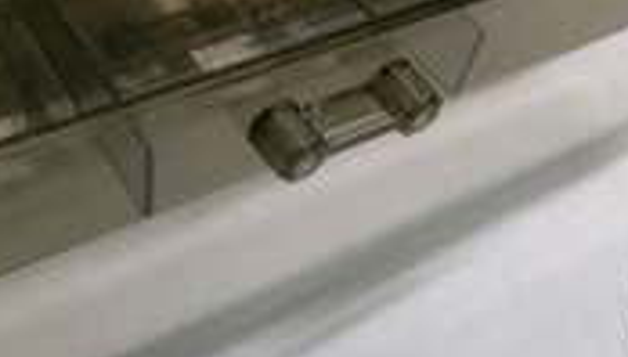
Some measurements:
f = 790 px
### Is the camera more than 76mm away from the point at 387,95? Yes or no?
Yes

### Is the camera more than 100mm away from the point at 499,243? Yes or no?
Yes

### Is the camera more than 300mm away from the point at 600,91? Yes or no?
No

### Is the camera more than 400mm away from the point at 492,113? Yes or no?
No

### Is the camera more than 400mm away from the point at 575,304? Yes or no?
No

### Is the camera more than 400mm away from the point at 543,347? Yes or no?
No

